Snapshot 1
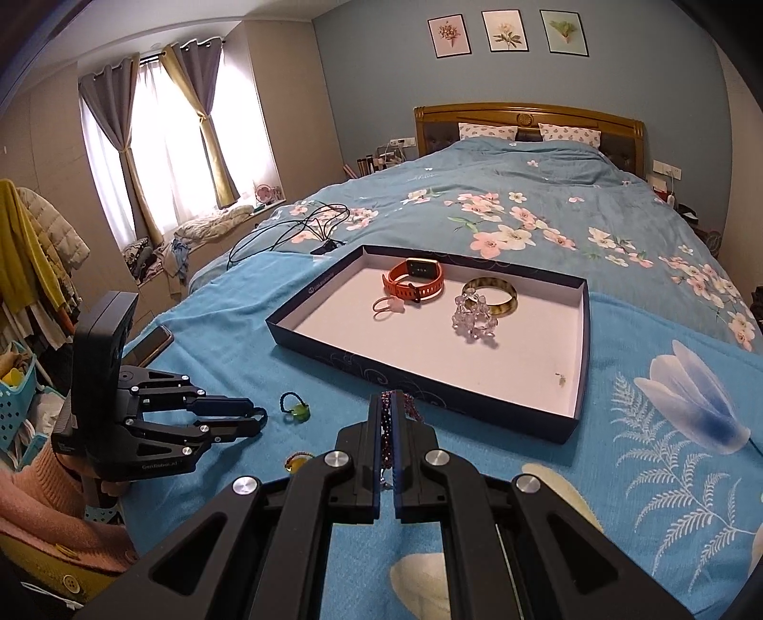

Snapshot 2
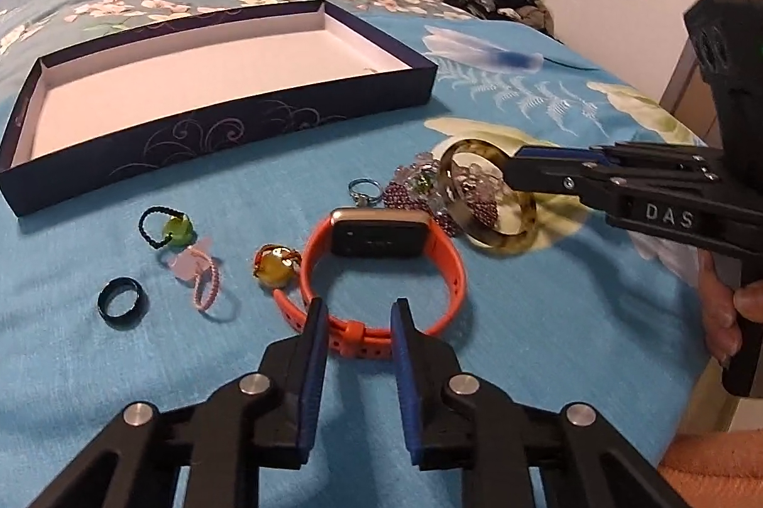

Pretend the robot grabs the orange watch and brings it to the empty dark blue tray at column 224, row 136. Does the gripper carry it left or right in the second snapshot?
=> left
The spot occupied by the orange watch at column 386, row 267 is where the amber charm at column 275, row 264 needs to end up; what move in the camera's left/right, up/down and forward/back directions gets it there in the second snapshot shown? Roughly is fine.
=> 5 cm to the right, 0 cm down and 2 cm forward
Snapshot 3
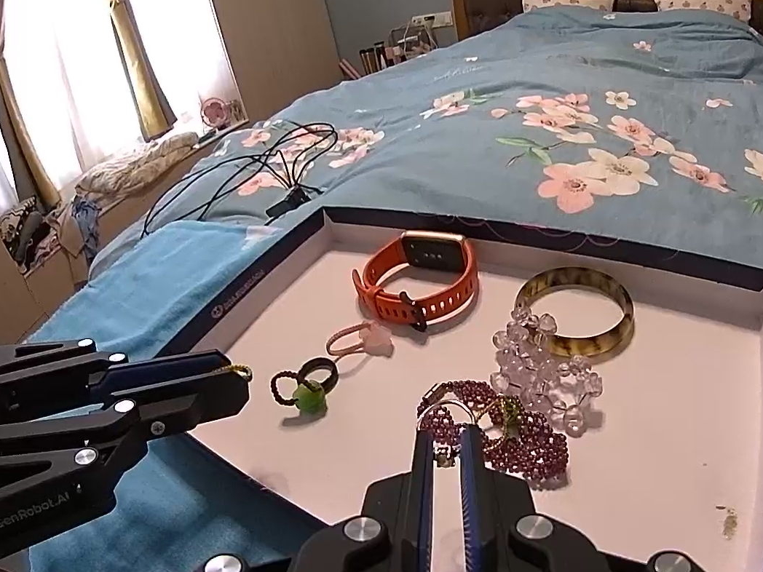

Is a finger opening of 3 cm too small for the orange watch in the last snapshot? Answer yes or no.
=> yes
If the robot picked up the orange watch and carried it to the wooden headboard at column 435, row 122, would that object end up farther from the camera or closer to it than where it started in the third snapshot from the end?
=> farther
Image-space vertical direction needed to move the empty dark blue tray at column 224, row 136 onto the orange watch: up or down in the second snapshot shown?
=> down
